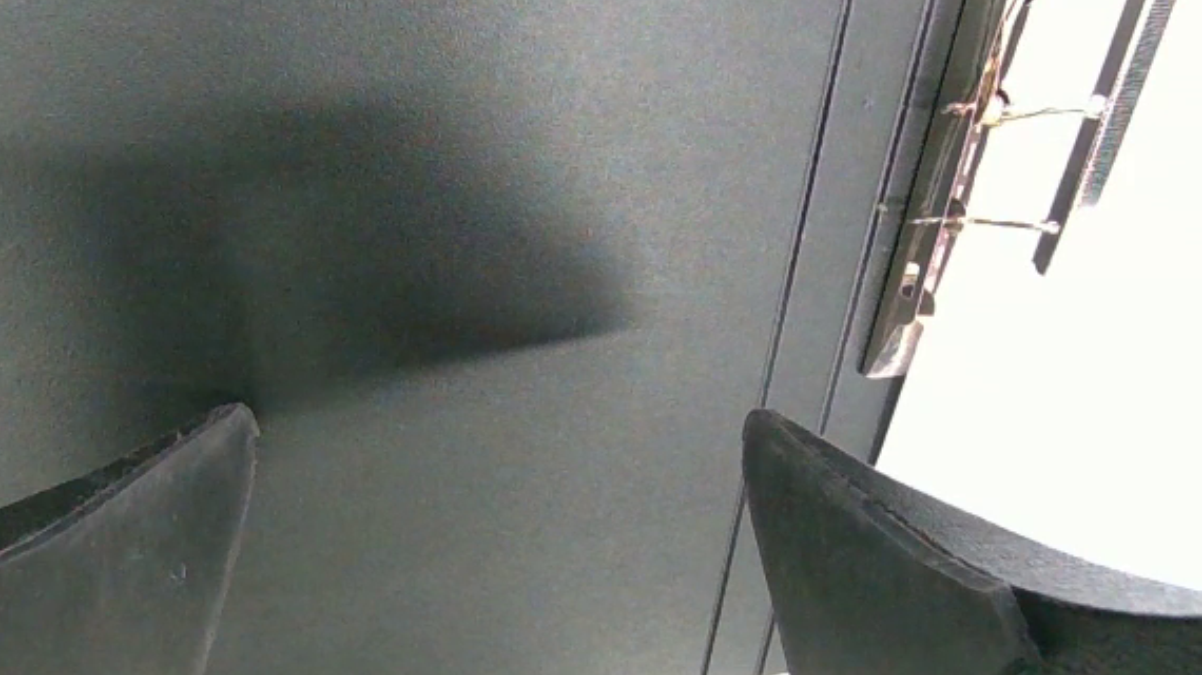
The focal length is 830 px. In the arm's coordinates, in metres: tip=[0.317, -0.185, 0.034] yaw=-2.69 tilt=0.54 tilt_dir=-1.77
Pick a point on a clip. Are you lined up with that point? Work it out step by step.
Clip: pixel (1002, 121)
Spot straight below the gripper: (469, 379)
Gap right in the image ≈ 0.113 m
Gap up in the image ≈ 0.045 m
Image right, in the arm's axes = (cos(yaw), sin(yaw)) = (cos(-2.69), sin(-2.69)) = (-0.900, -0.436)
Image up, in the arm's axes = (-sin(yaw), cos(yaw)) = (0.436, -0.900)
Move = gap right × image right + gap up × image up = 0.113 × (-0.900, -0.436) + 0.045 × (0.436, -0.900) = (-0.082, -0.090) m
Goal = tip + move = (0.317, -0.185) + (-0.082, -0.090) = (0.235, -0.275) m
Length of the move = √((-0.082)² + (-0.090)²) = 0.122 m
Lined up (within 0.02 m)? 0.122 ≥ 0.02, so no
